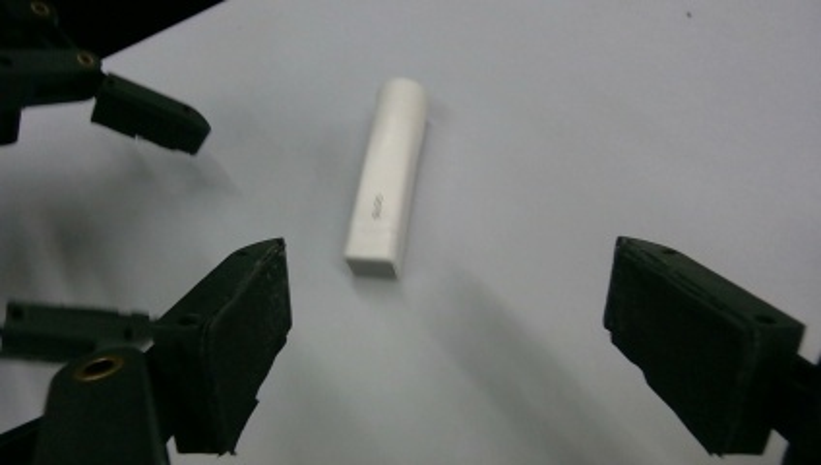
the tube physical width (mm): 22
